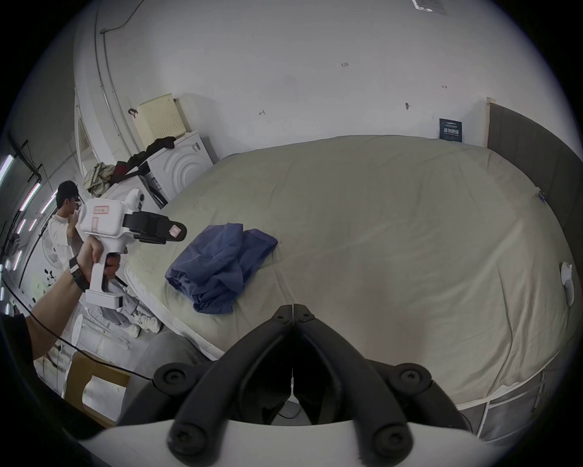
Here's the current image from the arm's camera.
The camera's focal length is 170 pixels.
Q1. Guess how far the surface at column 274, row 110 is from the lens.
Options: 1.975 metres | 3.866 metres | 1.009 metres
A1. 1.009 metres

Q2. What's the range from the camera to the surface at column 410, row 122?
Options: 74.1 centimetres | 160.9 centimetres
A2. 74.1 centimetres

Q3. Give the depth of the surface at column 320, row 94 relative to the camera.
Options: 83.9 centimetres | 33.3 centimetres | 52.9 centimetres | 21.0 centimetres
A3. 83.9 centimetres

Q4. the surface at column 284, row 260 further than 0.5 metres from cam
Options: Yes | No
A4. No

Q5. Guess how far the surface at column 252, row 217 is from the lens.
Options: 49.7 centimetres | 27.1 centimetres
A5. 49.7 centimetres

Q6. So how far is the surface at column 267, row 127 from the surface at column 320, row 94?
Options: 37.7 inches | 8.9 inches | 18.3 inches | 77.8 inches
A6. 18.3 inches

